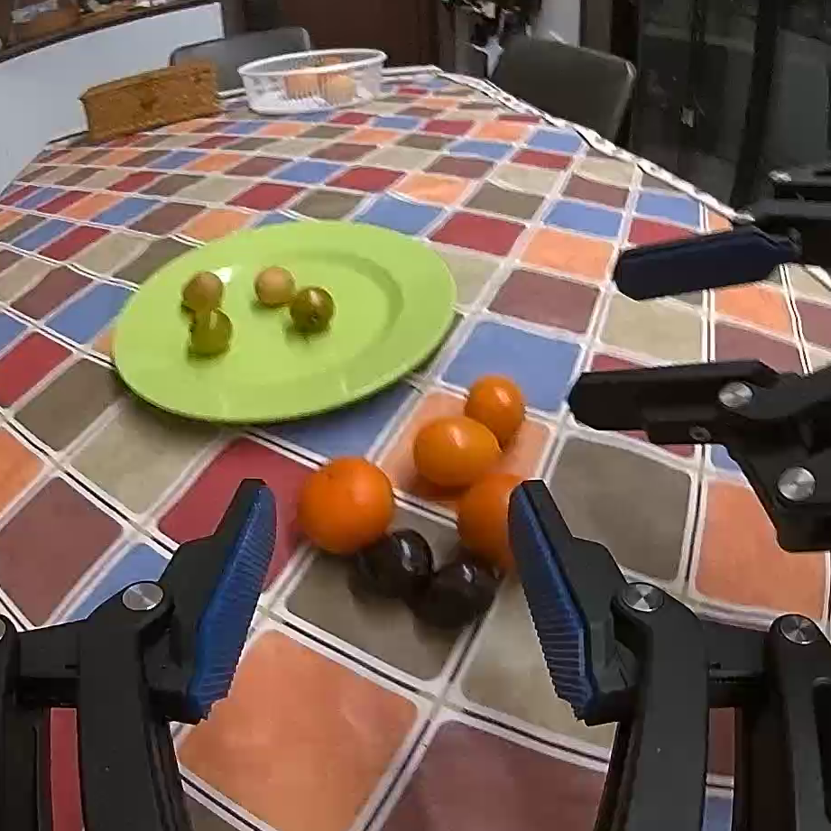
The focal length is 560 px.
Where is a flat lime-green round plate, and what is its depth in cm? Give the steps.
Position in the image: (389, 333)
Edge pixels: (110, 354), (457, 289)
Size in the image = √((457 − 110)² + (354 − 289)²) = 353 px
True size ≈ 21.8 cm
Distance = focal length × true size ÷ size in the image = 560 × 21.8 ÷ 353 = 34.6 cm
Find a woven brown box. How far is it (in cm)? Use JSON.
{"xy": [149, 98], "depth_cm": 85.0}
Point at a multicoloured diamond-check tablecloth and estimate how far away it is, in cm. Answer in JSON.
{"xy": [308, 731], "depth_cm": 16.1}
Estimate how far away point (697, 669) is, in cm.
6.1
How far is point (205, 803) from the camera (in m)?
0.136
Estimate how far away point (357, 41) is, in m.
2.234
